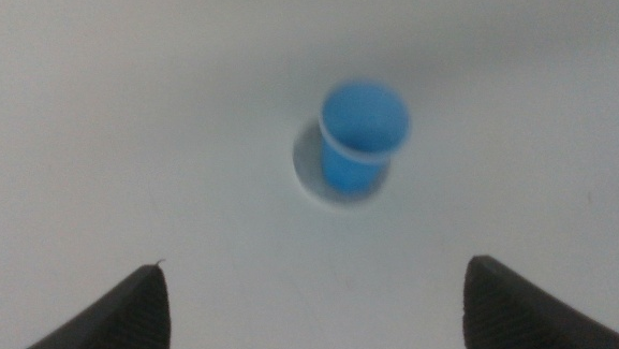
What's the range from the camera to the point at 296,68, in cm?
Around 50.1 cm.
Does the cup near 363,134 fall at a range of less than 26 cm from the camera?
No.
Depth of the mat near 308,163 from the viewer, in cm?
Around 44.4 cm.
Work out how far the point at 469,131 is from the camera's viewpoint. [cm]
Around 49.1 cm.
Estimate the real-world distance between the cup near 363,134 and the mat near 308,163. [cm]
Around 6.5 cm.
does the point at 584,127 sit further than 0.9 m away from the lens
No.
